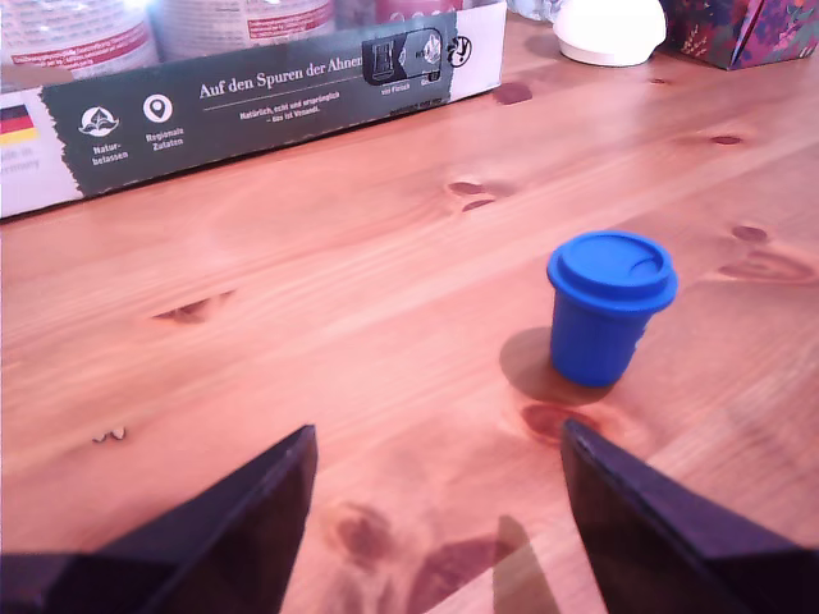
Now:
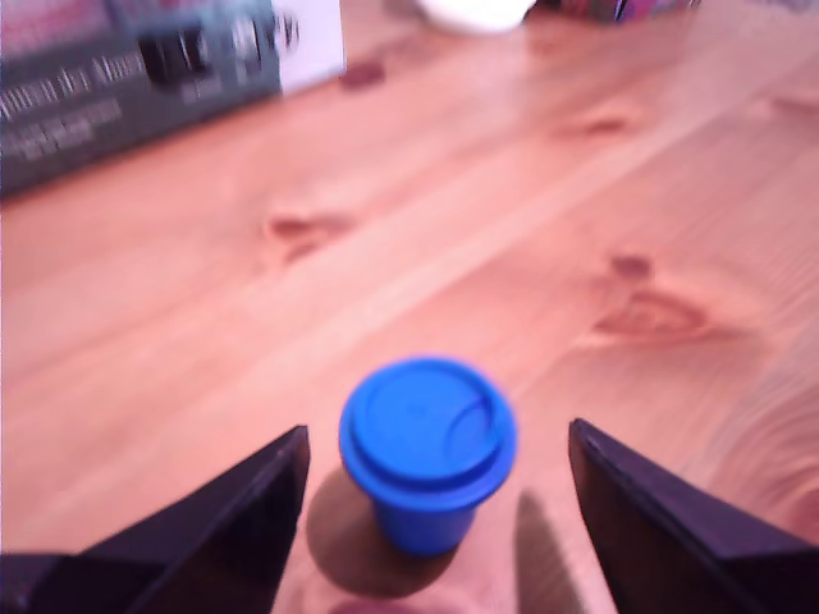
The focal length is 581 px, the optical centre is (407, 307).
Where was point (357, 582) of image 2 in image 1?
[541, 394]
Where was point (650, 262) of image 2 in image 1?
[766, 233]
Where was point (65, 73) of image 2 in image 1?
[312, 63]
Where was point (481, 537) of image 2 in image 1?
[632, 382]
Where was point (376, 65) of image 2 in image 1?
[524, 87]
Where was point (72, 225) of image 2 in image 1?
[302, 174]
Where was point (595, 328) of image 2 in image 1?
[720, 269]
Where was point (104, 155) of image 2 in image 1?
[321, 130]
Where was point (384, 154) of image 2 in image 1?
[535, 146]
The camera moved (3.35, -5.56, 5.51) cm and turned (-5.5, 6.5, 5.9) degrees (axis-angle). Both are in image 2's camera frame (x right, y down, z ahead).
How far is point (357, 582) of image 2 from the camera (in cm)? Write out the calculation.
In image 1: (541, 394)
Lens distortion: small
Without the rotation = (541, 394) rotated by (5.5, -6.5, -5.9) degrees = (477, 326)
Shift in y = 326 - 582 = -256 px
Pixels from centre = 326 - 307 = 19 px
Depth = (focal length · move down - pixels from centre · move ahead) / shift = (581 · (-5.56) - 19 · 5.51) / (-256) = (-3230.36 - 104.69) / (-256) = -3335.05 / (-256) = 13.0 cm
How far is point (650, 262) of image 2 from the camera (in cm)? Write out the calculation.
In image 1: (766, 233)
Lens distortion: small
Without the rotation = (766, 233) rotated by (5.5, -6.5, -5.9) degrees = (675, 150)
Shift in y = 150 - 262 = -112 px
Pixels from centre = 150 - 307 = -157 px
Depth = (focal length · move down - pixels from centre · move ahead) / shift = (581 · (-5.56) - (-157) · 5.51) / (-112) = (-3230.36 - (-865.07)) / (-112) = -2365.29 / (-112) = 21.1 cm
